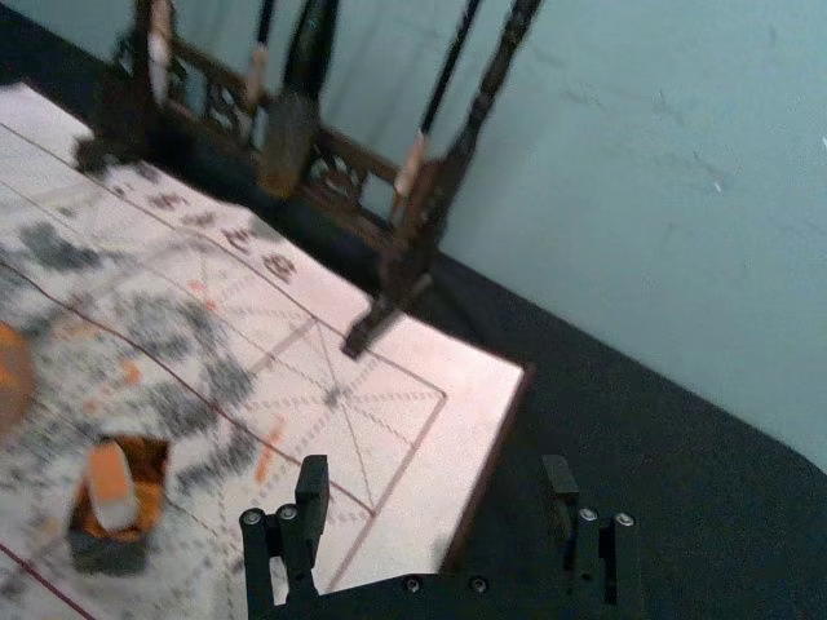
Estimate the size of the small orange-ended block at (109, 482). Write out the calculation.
Physical span ≈ 2.9 cm
Edges: (102, 443), (119, 528)
Apparent span = √((119 − 102)² + (528 − 443)²) = 87 px
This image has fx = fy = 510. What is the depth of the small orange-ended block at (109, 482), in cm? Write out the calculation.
Distance = focal length × physical span ÷ apparent span = 510 × 2.9 ÷ 87 = 17.0 cm
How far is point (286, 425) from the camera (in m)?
0.272
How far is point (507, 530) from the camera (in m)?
0.268
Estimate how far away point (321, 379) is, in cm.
30.3
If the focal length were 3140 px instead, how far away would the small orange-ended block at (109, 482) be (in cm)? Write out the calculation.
Distance = focal length × physical span ÷ apparent span = 3140 × 2.9 ÷ 87 = 104.7 cm
